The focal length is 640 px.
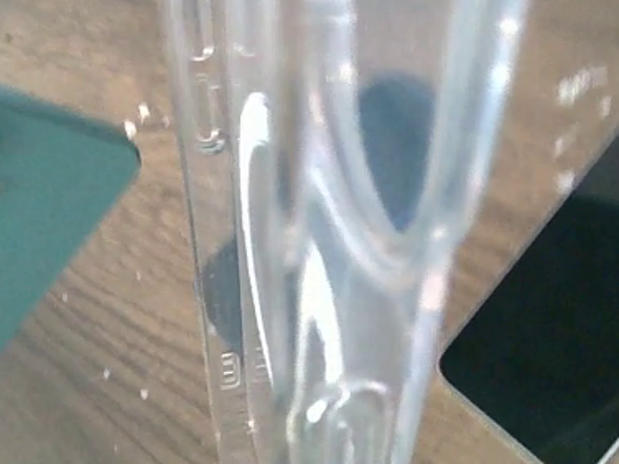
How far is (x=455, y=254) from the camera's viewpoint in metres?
0.270

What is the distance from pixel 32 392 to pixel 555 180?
0.308m

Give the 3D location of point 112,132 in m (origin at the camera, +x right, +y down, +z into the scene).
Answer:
(-0.051, -0.025, 0.168)

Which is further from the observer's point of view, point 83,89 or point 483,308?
point 83,89

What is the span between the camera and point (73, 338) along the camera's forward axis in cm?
37.3

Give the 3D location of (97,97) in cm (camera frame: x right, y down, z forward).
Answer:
(-15.0, -9.4, 46.4)

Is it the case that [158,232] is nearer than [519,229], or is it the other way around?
[519,229]

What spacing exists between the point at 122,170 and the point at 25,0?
49.9 centimetres

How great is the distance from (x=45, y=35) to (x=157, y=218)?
261 mm

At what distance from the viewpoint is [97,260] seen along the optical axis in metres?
0.390

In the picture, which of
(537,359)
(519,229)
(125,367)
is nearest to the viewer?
(537,359)

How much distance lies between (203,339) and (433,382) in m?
0.125

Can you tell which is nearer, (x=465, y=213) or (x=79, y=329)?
(x=465, y=213)

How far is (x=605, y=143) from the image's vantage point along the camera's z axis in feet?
0.843

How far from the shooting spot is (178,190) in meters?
0.378

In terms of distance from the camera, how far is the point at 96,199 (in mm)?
173

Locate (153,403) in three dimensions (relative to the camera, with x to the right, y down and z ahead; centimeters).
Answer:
(-7.9, 8.7, 32.2)

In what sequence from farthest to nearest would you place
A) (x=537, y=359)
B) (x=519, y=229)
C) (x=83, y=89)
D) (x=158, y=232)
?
(x=83, y=89) > (x=158, y=232) > (x=519, y=229) > (x=537, y=359)

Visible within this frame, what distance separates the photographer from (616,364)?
213 millimetres

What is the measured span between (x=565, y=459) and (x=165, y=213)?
25.3 centimetres

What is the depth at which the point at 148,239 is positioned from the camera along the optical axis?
0.374 m

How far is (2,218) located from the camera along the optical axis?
0.515ft

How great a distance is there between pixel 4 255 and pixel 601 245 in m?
0.198
